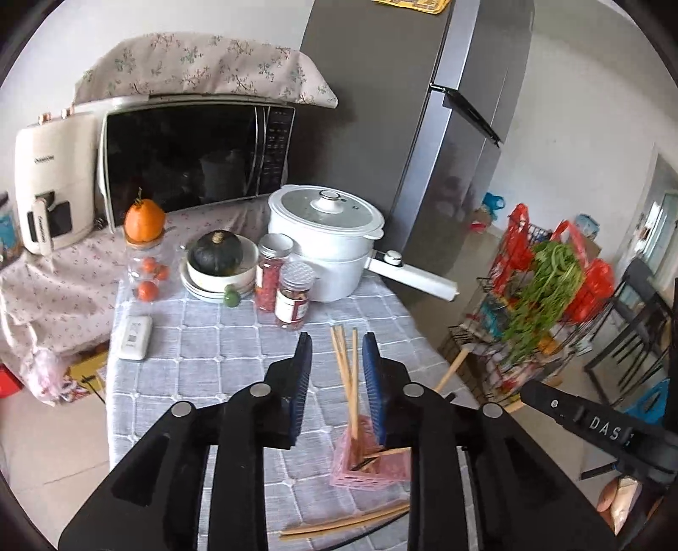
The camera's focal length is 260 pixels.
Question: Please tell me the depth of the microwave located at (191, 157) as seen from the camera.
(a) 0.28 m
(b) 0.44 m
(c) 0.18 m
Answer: b

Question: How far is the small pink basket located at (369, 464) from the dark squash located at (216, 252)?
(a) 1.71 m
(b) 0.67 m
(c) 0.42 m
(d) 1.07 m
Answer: c

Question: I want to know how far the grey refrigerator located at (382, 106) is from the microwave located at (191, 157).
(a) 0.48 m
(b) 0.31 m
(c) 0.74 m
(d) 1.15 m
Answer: a

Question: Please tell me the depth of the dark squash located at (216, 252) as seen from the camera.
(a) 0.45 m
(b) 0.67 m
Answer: a

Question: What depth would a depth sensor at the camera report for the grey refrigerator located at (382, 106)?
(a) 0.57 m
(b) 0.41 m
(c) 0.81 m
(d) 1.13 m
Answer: a

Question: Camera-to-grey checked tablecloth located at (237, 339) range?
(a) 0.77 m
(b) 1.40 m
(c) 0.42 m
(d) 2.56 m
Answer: c

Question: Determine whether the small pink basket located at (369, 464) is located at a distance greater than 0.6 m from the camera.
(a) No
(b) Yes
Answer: a

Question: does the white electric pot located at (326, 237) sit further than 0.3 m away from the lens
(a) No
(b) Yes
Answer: b

